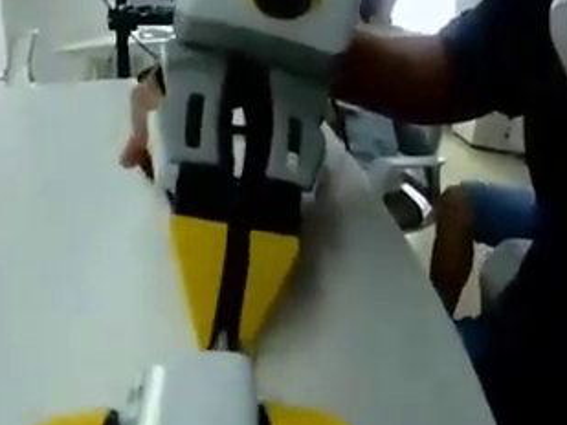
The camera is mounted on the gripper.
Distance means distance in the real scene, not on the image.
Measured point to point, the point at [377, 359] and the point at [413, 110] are 10.9in apart.
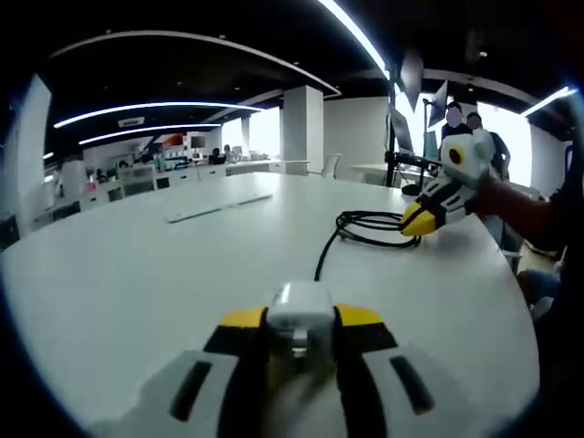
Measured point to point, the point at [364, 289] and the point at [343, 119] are 211.4in apart.
